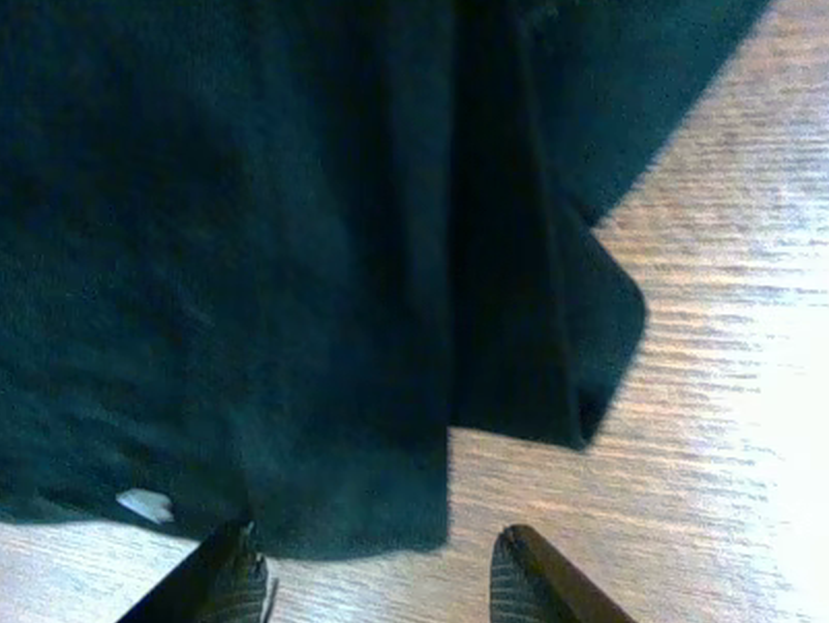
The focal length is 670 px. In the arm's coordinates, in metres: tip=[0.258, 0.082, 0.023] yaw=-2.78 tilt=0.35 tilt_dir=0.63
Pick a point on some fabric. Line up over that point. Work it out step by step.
Fabric: at (166, 195)
Spot straight below the gripper: (435, 420)
Gap right in the image ≈ -0.048 m
Gap up in the image ≈ 0.038 m
Image right, in the arm's axes = (cos(yaw), sin(yaw)) = (cos(-2.78), sin(-2.78)) = (-0.935, -0.354)
Image up, in the arm's axes = (-sin(yaw), cos(yaw)) = (0.354, -0.935)
Move = gap right · image right + gap up · image up = -0.048 · (-0.935, -0.354) + 0.038 · (0.354, -0.935) = (0.058, -0.019) m
Goal = tip + move = (0.258, 0.082) + (0.058, -0.019) = (0.316, 0.063) m
Distance to move = √(0.058² + (-0.019)²) = 0.061 m
Lined up before moving (within 0.02 m)? 0.061 ≥ 0.02, so no
